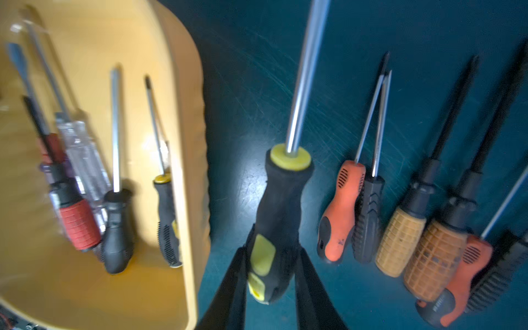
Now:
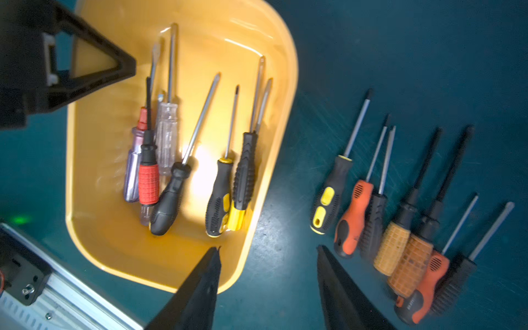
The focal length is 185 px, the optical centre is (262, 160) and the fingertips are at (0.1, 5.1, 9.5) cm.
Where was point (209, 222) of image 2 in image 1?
[165, 254]
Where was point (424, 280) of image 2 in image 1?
[455, 276]
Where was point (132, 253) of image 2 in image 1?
[92, 300]
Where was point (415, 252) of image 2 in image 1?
[440, 247]
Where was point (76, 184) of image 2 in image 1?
out of view
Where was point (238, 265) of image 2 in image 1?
[189, 312]
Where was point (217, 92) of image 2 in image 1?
[125, 92]
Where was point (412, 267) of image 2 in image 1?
[436, 267]
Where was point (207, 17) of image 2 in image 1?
out of view
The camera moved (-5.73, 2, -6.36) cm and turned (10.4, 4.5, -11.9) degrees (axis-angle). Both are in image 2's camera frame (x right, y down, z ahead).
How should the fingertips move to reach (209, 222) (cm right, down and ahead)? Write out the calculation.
Match in image 1: (165, 254)
Lens distortion: small
With the camera's turn undone = (165, 254) rotated by (-10.4, -4.5, 11.9) degrees = (109, 279)
Shift in x = 109 − 209 = -100 px
Pixels from centre = 109 − 262 = -153 px
Depth = (focal length × move right − pixels from centre × move ahead) / shift = (185 × (-5.73) − (-153) × (-6.36)) / (-100) = (-1060.05 − 973.08) / (-100) = -2033.13 / (-100) = 20.3 cm
Right of the camera ≈ -5.8 cm
Down from the camera ≈ 6.4 cm
Offset = (right, down, depth) − fingertips = (-5.8, 6.4, 20.3) − (0.1, 5.1, 9.5) = (-5.9, 1.3, 10.8) cm
Would the fingertips close on that exact spot? no
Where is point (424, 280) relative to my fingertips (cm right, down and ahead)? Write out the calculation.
Match in image 1: (455, 276)
Lens distortion: small
With the camera's turn undone = (455, 276) rotated by (-10.4, -4.5, 11.9) degrees = (422, 359)
Shift in y = 359 − 280 = 79 px
Pixels from centre = 359 − 160 = 199 px
Depth = (focal length × move down − pixels from centre × move ahead) / shift = (185 × 2 − 199 × (-6.36)) / 79 = (370 − (-1265.64)) / 79 = 1635.64 / 79 = 20.7 cm
Right of the camera ≈ 18.1 cm
Down from the camera ≈ 12.5 cm
Offset = (right, down, depth) − fingertips = (18.1, 12.5, 20.7) − (0.1, 5.1, 9.5) = (18.0, 7.4, 11.2) cm
Would the fingertips close on that exact spot? no
